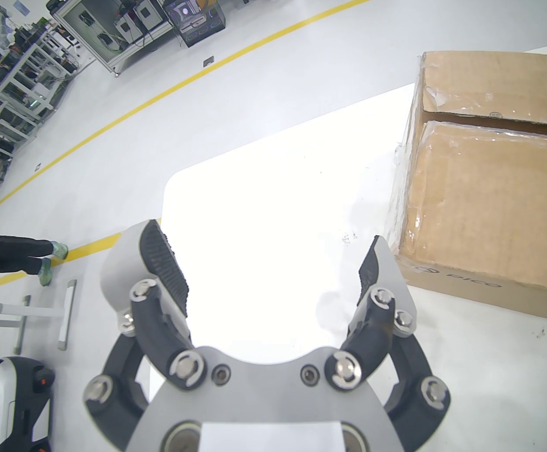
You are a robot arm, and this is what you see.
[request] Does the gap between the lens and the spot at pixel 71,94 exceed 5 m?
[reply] Nope
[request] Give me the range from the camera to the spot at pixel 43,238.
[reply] Somewhere near 1.81 m.
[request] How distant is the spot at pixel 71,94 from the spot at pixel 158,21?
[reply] approx 2.10 m
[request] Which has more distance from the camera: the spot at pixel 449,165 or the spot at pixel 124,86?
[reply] The spot at pixel 124,86, by depth.
